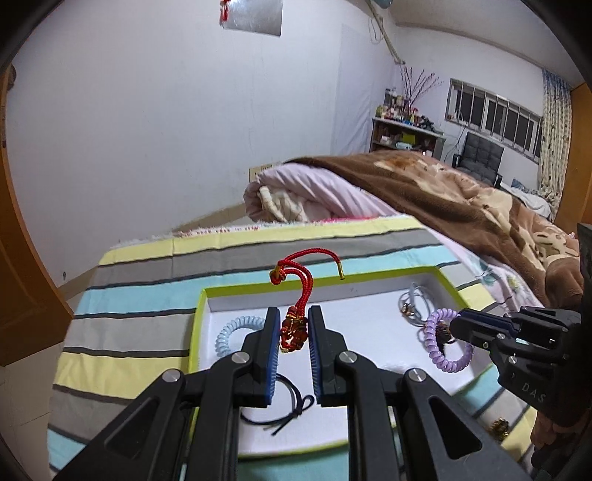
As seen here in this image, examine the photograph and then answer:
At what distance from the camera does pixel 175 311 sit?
0.711 ft

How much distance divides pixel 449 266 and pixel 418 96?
8.294ft

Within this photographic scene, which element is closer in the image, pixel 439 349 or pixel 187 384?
pixel 187 384

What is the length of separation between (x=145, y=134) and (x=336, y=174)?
2.879 feet

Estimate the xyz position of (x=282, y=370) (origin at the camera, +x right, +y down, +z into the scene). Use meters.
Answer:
(-0.008, 0.098, 0.175)

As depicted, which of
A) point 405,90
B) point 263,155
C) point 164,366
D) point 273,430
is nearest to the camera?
point 273,430

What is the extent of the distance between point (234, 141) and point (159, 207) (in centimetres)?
53.9

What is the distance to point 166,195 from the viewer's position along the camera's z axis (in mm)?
1009

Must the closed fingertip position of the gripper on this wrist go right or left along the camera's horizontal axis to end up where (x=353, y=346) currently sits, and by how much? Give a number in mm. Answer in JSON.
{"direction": "right", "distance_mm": 58}

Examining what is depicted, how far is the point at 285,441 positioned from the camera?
0.408 ft

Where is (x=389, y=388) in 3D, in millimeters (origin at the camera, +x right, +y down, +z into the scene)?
(32, 45, 61)

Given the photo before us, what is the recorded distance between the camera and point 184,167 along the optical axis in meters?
1.005

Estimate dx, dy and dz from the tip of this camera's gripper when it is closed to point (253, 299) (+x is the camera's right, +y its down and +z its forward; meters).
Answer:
(-0.038, 0.011, 0.090)

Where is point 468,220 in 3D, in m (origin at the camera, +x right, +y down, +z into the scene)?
(0.537, -0.103, 0.534)

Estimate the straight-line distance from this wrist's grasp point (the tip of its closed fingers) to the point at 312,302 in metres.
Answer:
0.110

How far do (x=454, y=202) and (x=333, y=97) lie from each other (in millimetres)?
1394

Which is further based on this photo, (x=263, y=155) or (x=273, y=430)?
(x=263, y=155)

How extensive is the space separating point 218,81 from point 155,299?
114.4cm

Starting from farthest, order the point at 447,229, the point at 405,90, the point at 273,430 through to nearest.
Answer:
the point at 405,90 → the point at 447,229 → the point at 273,430

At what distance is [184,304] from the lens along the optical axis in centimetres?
22.5

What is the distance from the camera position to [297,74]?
112.7 centimetres

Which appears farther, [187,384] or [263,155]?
[263,155]

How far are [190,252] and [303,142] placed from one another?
1.449 m

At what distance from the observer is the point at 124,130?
0.686 meters

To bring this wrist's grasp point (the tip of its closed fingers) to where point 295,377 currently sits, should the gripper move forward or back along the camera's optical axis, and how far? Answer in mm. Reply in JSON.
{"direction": "forward", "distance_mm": 40}

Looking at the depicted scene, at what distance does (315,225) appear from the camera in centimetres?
36.6

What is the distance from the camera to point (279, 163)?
1438 millimetres
